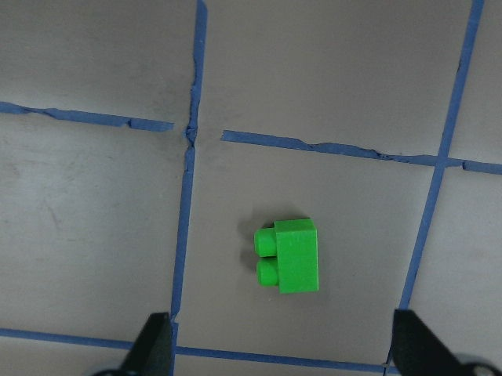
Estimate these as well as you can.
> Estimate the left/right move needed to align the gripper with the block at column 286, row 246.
2 cm right
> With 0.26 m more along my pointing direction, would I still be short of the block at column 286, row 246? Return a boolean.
false
